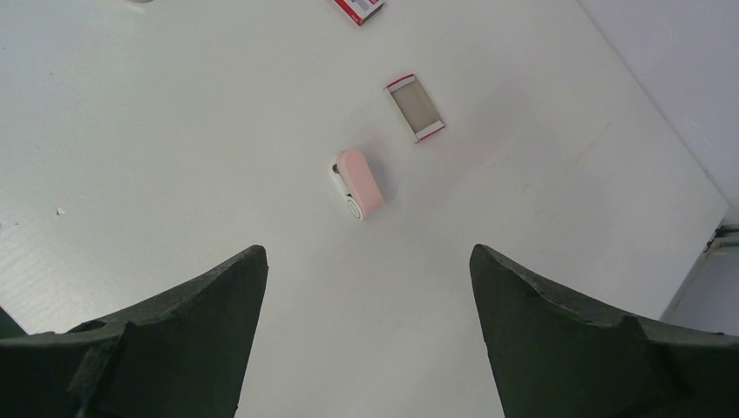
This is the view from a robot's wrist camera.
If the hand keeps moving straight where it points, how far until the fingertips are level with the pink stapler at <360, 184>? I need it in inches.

5.9

